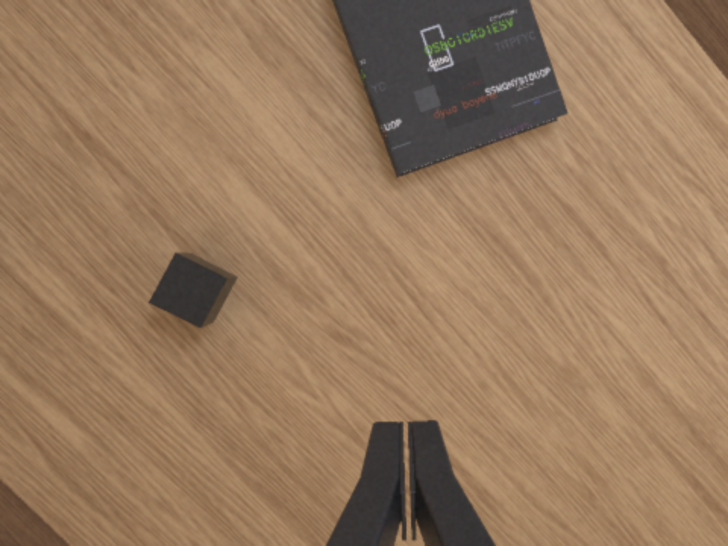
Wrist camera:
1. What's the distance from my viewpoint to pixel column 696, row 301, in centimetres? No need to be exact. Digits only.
42
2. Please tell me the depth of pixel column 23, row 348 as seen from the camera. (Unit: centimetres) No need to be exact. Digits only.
39
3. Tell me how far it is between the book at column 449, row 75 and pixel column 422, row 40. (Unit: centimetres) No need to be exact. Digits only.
3
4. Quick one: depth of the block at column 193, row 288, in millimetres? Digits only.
360
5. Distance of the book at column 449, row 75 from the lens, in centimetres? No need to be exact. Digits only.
38
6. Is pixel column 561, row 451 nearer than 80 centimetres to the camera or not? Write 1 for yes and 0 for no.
1
